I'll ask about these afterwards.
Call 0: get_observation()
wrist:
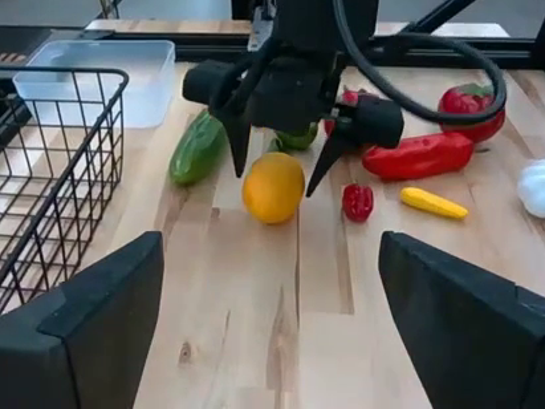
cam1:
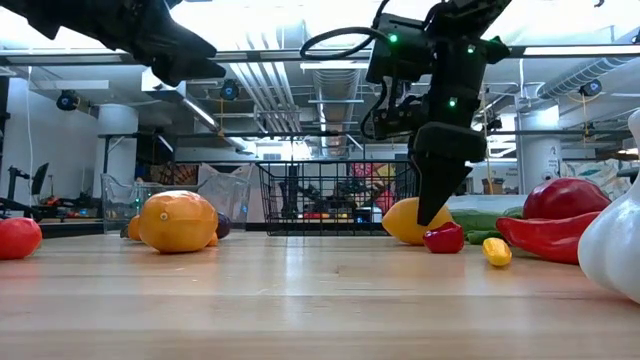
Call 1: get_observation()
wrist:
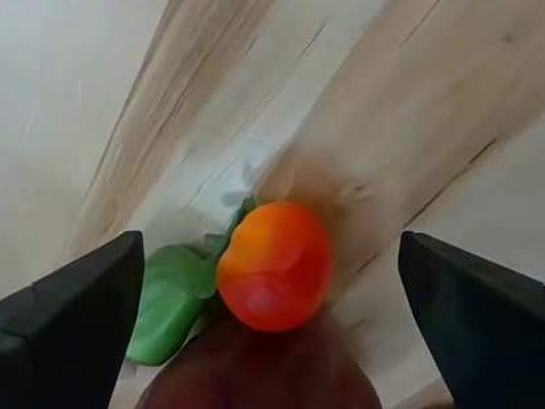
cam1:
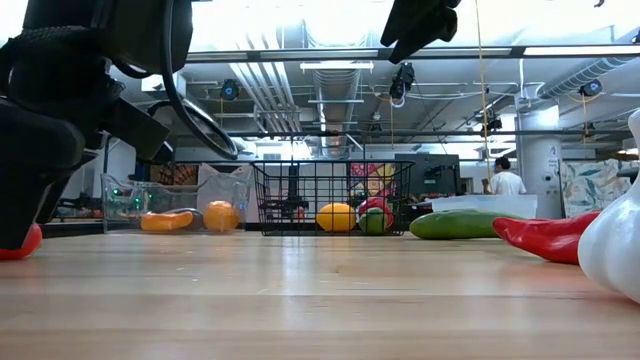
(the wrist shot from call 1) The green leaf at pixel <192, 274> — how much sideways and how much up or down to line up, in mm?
Before approaching the green leaf at pixel <192, 274>, the arm must first move 23 mm to the left and 16 mm down.
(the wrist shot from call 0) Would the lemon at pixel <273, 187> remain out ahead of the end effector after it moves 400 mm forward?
No.
